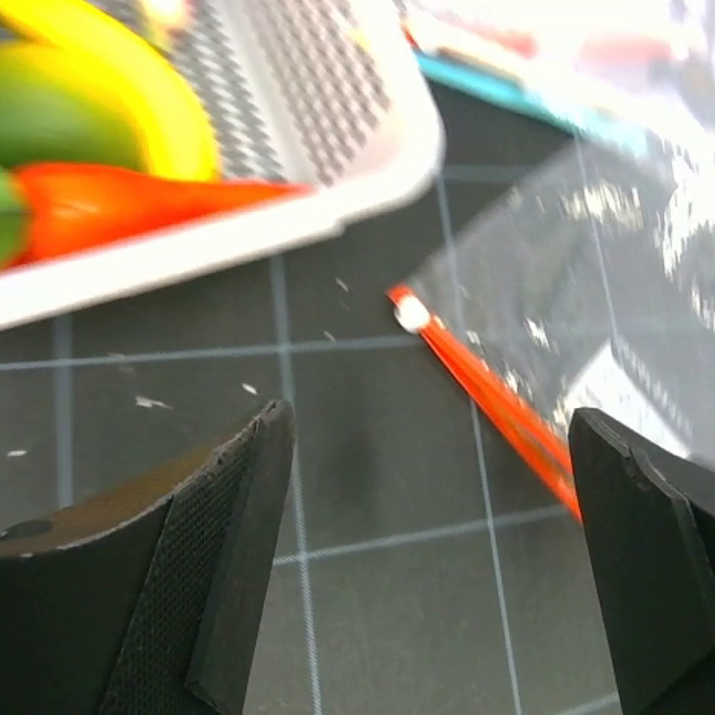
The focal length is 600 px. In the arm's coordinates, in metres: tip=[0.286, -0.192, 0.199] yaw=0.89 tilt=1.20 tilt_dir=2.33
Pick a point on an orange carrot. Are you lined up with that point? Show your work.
Orange carrot: pixel (83, 207)
Going straight down, the gripper lands at: (316, 483)
Error right in the picture ≈ -0.108 m
Error up in the picture ≈ 0.092 m
Picture right, in the arm's axes = (cos(yaw), sin(yaw)) = (cos(0.89), sin(0.89)) = (0.629, 0.777)
Picture up, in the arm's axes = (-sin(yaw), cos(yaw)) = (-0.777, 0.629)
Move = error right · picture right + error up · picture up = -0.108 · (0.629, 0.777) + 0.092 · (-0.777, 0.629) = (-0.139, -0.026) m
Target = tip + move = (0.286, -0.192) + (-0.139, -0.026) = (0.147, -0.218) m
Distance to move = √((-0.139)² + (-0.026)²) = 0.141 m
Lined up (within 0.02 m)? 0.141 ≥ 0.02, so no
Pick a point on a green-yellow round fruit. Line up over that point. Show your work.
Green-yellow round fruit: pixel (32, 102)
Going straight down, the gripper lands at: (316, 483)
Error right in the picture ≈ -0.133 m
Error up in the picture ≈ 0.136 m
Picture right, in the arm's axes = (cos(yaw), sin(yaw)) = (cos(0.89), sin(0.89)) = (0.629, 0.777)
Picture up, in the arm's axes = (-sin(yaw), cos(yaw)) = (-0.777, 0.629)
Move = error right · picture right + error up · picture up = -0.133 · (0.629, 0.777) + 0.136 · (-0.777, 0.629) = (-0.189, -0.018) m
Target = tip + move = (0.286, -0.192) + (-0.189, -0.018) = (0.097, -0.210) m
Distance to move = √((-0.189)² + (-0.018)²) = 0.190 m
Lined up already (within 0.02 m)? 0.190 ≥ 0.02, so no
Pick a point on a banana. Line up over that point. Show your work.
Banana: pixel (39, 9)
Going straight down, the gripper lands at: (316, 483)
Error right in the picture ≈ -0.151 m
Error up in the picture ≈ 0.209 m
Picture right, in the arm's axes = (cos(yaw), sin(yaw)) = (cos(0.89), sin(0.89)) = (0.629, 0.777)
Picture up, in the arm's axes = (-sin(yaw), cos(yaw)) = (-0.777, 0.629)
Move = error right · picture right + error up · picture up = -0.151 · (0.629, 0.777) + 0.209 · (-0.777, 0.629) = (-0.257, 0.014) m
Target = tip + move = (0.286, -0.192) + (-0.257, 0.014) = (0.029, -0.178) m
Distance to move = √((-0.257)² + 0.014²) = 0.257 m
Lined up already (within 0.02 m)? 0.257 ≥ 0.02, so no
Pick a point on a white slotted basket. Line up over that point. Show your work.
White slotted basket: pixel (301, 69)
Going straight down, the gripper lands at: (316, 483)
Error right in the picture ≈ -0.030 m
Error up in the picture ≈ 0.209 m
Picture right, in the arm's axes = (cos(yaw), sin(yaw)) = (cos(0.89), sin(0.89)) = (0.629, 0.777)
Picture up, in the arm's axes = (-sin(yaw), cos(yaw)) = (-0.777, 0.629)
Move = error right · picture right + error up · picture up = -0.030 · (0.629, 0.777) + 0.209 · (-0.777, 0.629) = (-0.181, 0.108) m
Target = tip + move = (0.286, -0.192) + (-0.181, 0.108) = (0.105, -0.084) m
Distance to move = √((-0.181)² + 0.108²) = 0.211 m
Lined up already (within 0.02 m)? 0.211 ≥ 0.02, so no
